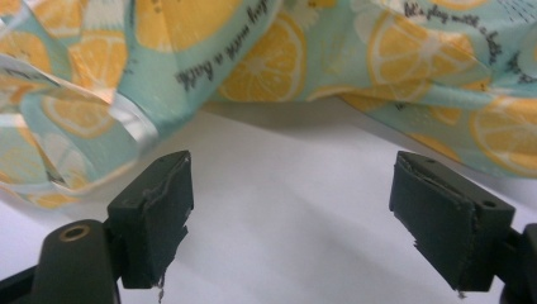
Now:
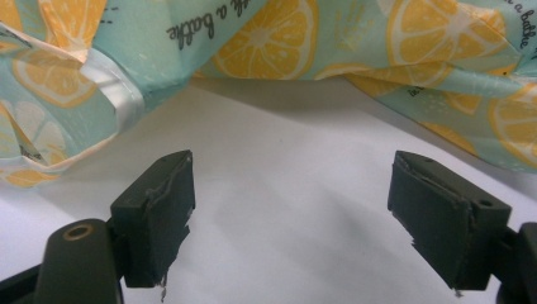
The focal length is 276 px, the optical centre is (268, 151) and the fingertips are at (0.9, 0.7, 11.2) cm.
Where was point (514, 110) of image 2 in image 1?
[491, 119]
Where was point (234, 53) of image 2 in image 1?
[234, 80]
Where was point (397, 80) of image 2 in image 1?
[383, 96]
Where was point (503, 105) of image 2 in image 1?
[481, 116]
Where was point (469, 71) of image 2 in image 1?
[446, 86]
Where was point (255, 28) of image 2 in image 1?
[251, 57]
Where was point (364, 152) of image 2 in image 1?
[357, 164]
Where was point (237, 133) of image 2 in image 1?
[240, 151]
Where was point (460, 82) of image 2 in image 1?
[439, 97]
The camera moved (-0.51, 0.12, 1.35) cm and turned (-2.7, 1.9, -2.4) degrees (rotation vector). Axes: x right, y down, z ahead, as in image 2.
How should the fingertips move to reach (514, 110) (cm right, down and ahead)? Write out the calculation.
Match in image 1: (491, 119)
Lens distortion: small
Without the rotation = (491, 119) rotated by (2.7, -1.9, 2.4) degrees = (479, 116)
Disparity in x = 479 - 514 = -35 px
Pixels from centre = 479 - 268 = 211 px
Depth = (focal length × move right - pixels from centre × move ahead) / disparity = (276 × (-0.51) - 211 × 1.35) / (-35) = (-140.76 - 284.85) / (-35) = -425.61 / (-35) = 12.2 cm
Right of the camera ≈ 11.0 cm
Down from the camera ≈ -1.9 cm
From the fingertips = (right, down, depth) - fingertips = (11.0, -1.9, 12.2) - (0.9, 0.7, 11.2) = (10.1, -2.6, 1.0) cm
Is that point where the fingertips would close? no
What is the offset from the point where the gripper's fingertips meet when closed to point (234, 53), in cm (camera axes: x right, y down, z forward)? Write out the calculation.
Match in image 1: (234, 80)
Lens distortion: small
Without the rotation = (234, 80) rotated by (2.7, -1.9, 2.4) degrees = (227, 64)
Disparity in y = 64 - 53 = 11 px
Pixels from centre = 64 - 151 = -87 px
Depth = (focal length × move down - pixels from centre × move ahead) / disparity = (276 × 0.12 - (-87) × 1.35) / 11 = (33.12 - (-117.45)) / 11 = 150.57 / 11 = 13.7 cm
Right of the camera = (x - centre x) × depth / focal length = (234 - 268) × 13.7 / 276 = -1.7 cm
Down from the camera = (y - centre y) × depth / focal length = (53 - 151) × 13.7 / 276 = -4.9 cm
From the fingertips = (right, down, depth) - fingertips = (-1.7, -4.9, 13.7) - (0.9, 0.7, 11.2) = (-2.6, -5.6, 2.5) cm
Is that point where the fingertips would close? no
